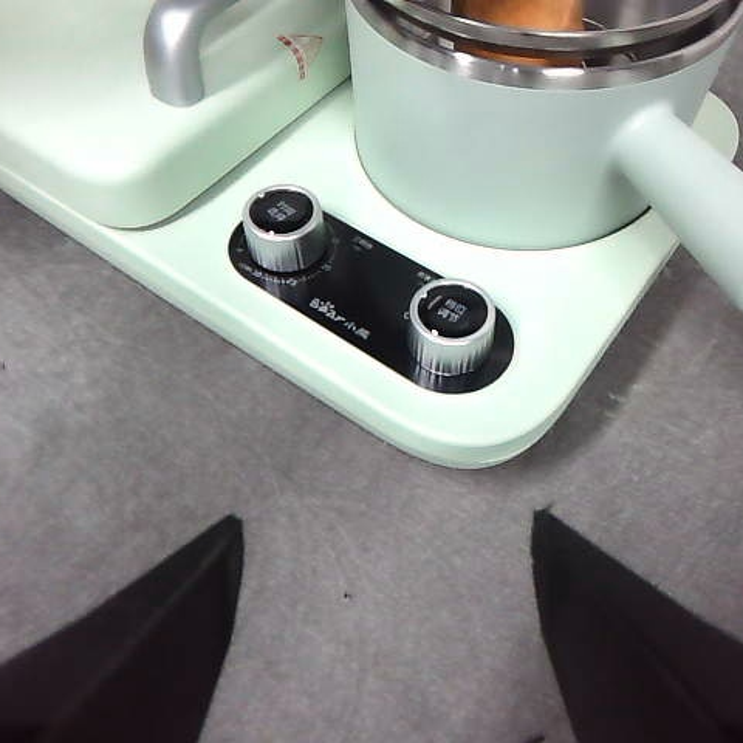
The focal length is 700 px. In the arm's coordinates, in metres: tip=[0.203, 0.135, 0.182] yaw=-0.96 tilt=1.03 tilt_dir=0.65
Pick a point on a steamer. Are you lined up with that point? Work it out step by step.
Steamer: pixel (528, 140)
Going straight down, the gripper lands at: (406, 727)
Offset right in the image ≈ 0.048 m
Offset up in the image ≈ 0.171 m
Image right, in the arm's axes = (cos(yaw), sin(yaw)) = (cos(-0.96), sin(-0.96)) = (0.574, -0.819)
Image up, in the arm's axes = (-sin(yaw), cos(yaw)) = (0.819, 0.574)
Move = offset right × image right + offset up × image up = 0.048 × (0.574, -0.819) + 0.171 × (0.819, 0.574) = (0.168, 0.059) m
Target = tip + move = (0.203, 0.135) + (0.168, 0.059) = (0.371, 0.194) m
Length of the move = √(0.168² + 0.059²) = 0.178 m
Lined up (within 0.02 m)? 0.178 ≥ 0.02, so no
